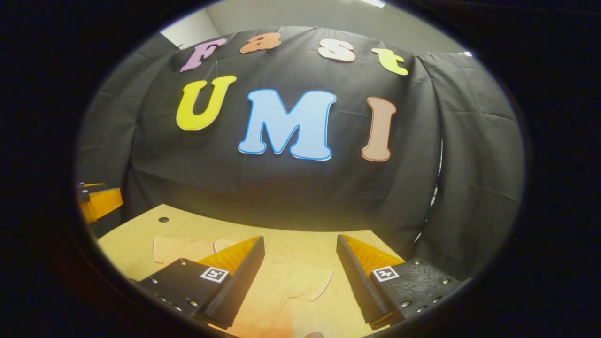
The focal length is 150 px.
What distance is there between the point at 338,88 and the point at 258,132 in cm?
37.9

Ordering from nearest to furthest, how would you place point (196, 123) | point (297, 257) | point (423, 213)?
point (297, 257) < point (196, 123) < point (423, 213)

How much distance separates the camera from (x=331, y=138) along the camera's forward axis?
534 mm

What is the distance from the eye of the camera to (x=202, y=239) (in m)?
0.40

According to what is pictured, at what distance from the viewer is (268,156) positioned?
537 millimetres

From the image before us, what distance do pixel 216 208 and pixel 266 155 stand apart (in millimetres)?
342

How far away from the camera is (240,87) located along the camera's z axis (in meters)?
0.50

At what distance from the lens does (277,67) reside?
19.36 inches

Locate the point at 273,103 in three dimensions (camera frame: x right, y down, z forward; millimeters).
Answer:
(-103, -298, 508)

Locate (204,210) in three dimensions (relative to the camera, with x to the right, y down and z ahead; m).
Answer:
(-0.434, 0.189, 0.554)

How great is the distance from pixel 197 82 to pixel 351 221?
1078 mm

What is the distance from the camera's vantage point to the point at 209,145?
520 mm

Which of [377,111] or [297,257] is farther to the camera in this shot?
[377,111]

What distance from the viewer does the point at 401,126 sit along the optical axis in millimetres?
535

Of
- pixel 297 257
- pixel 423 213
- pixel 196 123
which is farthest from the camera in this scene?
pixel 423 213

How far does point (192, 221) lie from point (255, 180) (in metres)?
0.36

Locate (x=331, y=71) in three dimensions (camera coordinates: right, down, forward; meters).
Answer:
(0.131, -0.497, 0.498)

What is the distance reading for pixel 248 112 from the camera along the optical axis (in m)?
0.51

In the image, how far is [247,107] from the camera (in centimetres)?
51.2

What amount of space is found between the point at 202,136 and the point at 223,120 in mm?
121

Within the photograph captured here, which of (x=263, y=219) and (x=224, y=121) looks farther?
(x=263, y=219)

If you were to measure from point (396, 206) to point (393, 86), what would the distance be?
26.08 inches
